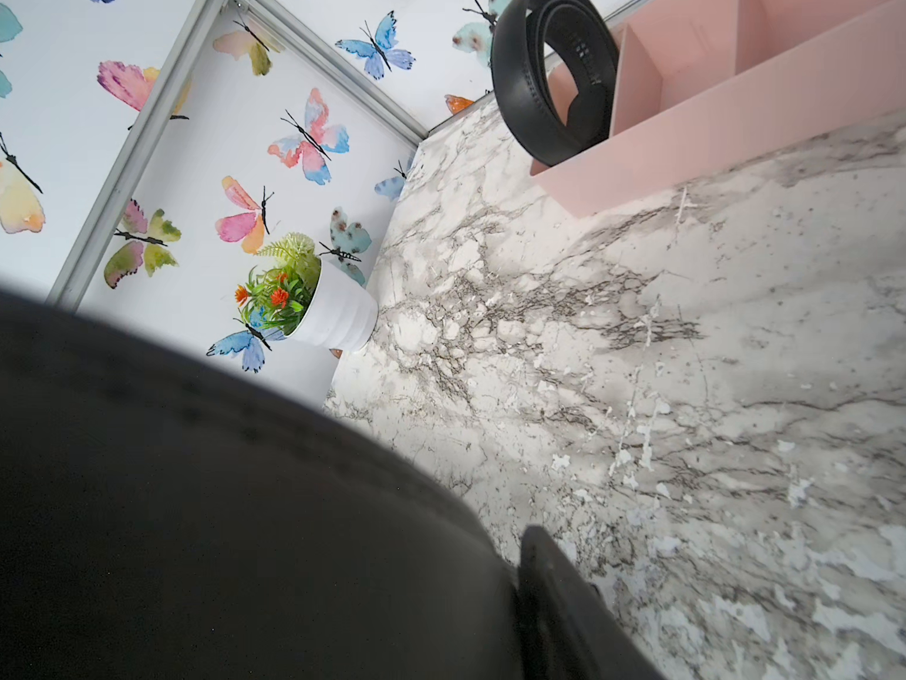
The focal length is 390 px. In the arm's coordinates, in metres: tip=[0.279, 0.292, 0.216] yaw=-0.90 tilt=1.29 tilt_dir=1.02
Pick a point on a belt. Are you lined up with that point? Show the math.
Belt: pixel (550, 15)
Going straight down, the gripper lands at: (731, 609)
Error right in the image ≈ 0.072 m (measured in the arm's xy plane; from this camera angle, the point appears left of the landing spot)
Error up in the image ≈ 0.319 m
Image right, in the arm's axes = (cos(yaw), sin(yaw)) = (cos(-0.90), sin(-0.90)) = (0.622, -0.783)
Image up, in the arm's axes = (-sin(yaw), cos(yaw)) = (0.783, 0.622)
Move = error right × image right + error up × image up = 0.072 × (0.622, -0.783) + 0.319 × (0.783, 0.622) = (0.295, 0.142) m
Goal = tip + move = (0.279, 0.292) + (0.295, 0.142) = (0.574, 0.434) m
Length of the move = √(0.295² + 0.142²) = 0.327 m
Lined up (within 0.02 m)? 0.327 ≥ 0.02, so no
